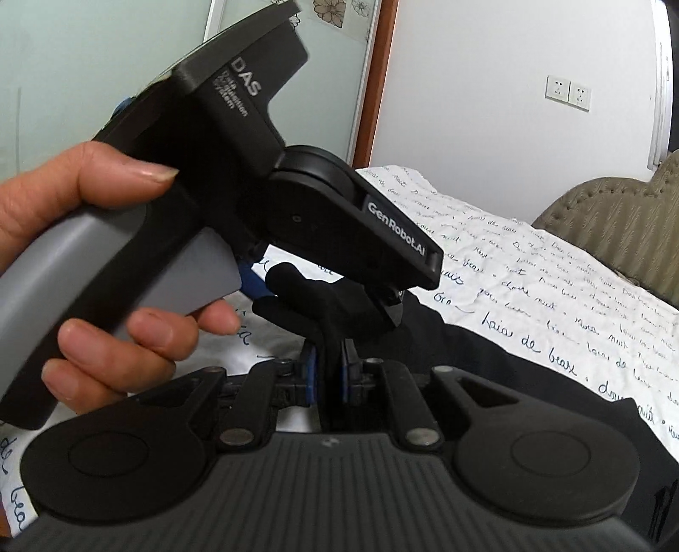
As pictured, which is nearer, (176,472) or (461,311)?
(176,472)

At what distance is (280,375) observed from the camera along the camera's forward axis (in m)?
0.096

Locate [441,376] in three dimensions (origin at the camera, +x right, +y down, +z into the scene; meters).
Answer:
(0.031, 0.029, 0.085)

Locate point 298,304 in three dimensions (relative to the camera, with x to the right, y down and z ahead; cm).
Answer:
(-1.7, 1.4, 15.7)

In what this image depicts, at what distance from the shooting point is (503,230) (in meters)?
0.618

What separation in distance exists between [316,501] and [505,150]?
1.188 m

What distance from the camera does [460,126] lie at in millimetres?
1018

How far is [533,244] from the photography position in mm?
581

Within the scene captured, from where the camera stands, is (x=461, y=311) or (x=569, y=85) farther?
(x=569, y=85)

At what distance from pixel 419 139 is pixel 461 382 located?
4.038 feet

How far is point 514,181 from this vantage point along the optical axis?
3.123 feet

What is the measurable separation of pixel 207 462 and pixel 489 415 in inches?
2.37

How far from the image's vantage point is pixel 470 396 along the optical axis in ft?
0.252

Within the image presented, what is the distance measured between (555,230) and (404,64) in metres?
0.861

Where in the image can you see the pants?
(305,297)

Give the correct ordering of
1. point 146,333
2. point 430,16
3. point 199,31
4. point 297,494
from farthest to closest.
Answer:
point 430,16, point 199,31, point 146,333, point 297,494

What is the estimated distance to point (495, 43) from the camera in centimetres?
81.4

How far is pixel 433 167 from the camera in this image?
3.727 ft
